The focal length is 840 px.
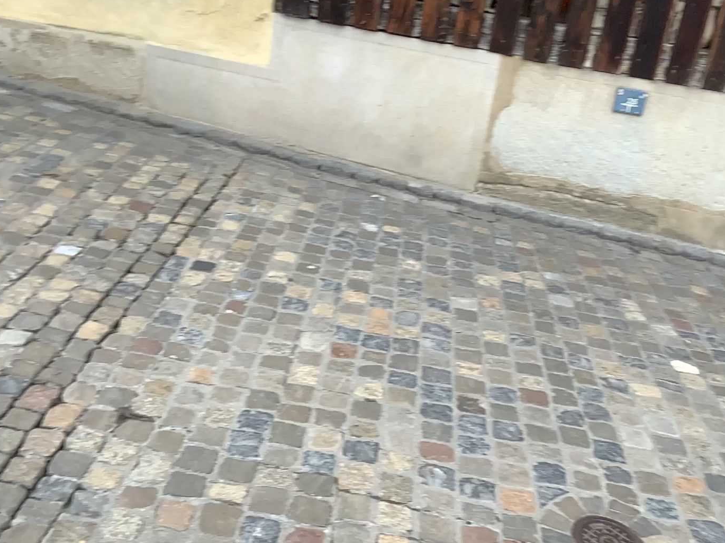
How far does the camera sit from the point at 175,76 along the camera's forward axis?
4.56 metres

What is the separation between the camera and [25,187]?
138 inches

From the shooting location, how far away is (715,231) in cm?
436

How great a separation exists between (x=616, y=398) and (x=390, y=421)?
832 mm

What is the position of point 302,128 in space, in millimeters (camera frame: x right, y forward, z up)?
(-310, 4490, 753)

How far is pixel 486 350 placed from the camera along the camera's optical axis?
9.64 ft

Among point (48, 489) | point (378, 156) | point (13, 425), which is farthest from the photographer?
point (378, 156)

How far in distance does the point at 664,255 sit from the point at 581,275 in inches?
28.3

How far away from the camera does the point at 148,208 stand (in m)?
3.58

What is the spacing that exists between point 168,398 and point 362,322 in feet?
2.76

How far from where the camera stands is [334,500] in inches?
81.2

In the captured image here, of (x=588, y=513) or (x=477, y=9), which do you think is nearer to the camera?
(x=588, y=513)

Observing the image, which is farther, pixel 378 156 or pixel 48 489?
pixel 378 156

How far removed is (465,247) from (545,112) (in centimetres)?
91

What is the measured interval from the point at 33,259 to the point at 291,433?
1.24 meters

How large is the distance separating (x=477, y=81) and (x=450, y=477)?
256cm

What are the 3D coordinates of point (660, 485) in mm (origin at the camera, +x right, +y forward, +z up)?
(840, 2314, -604)

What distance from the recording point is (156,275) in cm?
304

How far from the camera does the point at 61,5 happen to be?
450 centimetres

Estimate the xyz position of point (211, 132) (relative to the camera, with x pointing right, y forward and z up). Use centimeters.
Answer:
(-80, 459, 74)

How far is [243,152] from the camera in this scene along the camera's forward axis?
14.7 ft

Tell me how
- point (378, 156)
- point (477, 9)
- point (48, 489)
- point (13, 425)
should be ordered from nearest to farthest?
point (48, 489), point (13, 425), point (477, 9), point (378, 156)

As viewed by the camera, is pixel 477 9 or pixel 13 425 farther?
pixel 477 9
